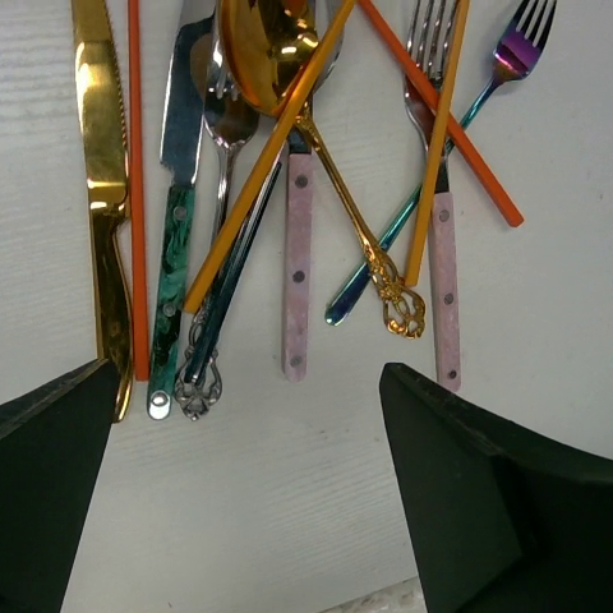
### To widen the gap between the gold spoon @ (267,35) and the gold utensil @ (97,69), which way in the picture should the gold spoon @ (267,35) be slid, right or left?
Right

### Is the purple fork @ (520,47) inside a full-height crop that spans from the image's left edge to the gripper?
No

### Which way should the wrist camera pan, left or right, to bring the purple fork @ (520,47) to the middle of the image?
Right

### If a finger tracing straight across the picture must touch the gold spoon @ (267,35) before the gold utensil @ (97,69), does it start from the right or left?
Right

